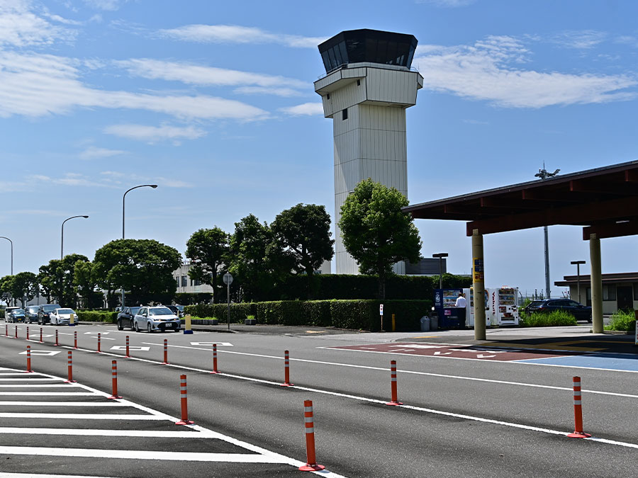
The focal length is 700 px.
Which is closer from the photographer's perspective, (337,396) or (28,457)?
(28,457)

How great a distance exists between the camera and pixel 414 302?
36469 mm

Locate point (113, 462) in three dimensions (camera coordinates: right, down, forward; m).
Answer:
(-2.36, 2.57, 8.09)

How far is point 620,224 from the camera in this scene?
2930 centimetres

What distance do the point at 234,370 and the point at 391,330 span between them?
1799cm

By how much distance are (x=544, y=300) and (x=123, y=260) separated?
3859 cm

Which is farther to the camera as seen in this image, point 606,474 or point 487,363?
point 487,363

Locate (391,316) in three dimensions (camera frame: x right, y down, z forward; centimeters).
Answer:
(366, 393, 3547)

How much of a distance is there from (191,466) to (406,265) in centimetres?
6258

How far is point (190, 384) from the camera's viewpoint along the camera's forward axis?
50.6ft

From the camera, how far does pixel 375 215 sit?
138 feet

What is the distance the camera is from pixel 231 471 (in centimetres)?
756

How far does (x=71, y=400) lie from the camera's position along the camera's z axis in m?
13.2

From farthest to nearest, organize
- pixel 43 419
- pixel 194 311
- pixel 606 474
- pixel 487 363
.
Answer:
1. pixel 194 311
2. pixel 487 363
3. pixel 43 419
4. pixel 606 474

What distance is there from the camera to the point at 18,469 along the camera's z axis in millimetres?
7805

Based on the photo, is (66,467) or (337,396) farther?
(337,396)

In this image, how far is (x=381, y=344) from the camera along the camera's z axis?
88.0 ft

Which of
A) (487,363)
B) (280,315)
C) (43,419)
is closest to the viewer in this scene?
(43,419)

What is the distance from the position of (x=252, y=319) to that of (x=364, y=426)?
34.0 metres

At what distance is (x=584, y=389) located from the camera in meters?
13.5

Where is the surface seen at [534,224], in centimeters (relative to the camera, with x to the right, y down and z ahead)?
(781, -51, 2555)

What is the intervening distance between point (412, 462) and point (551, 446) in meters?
1.93

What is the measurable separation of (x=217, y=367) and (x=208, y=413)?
7.18 metres
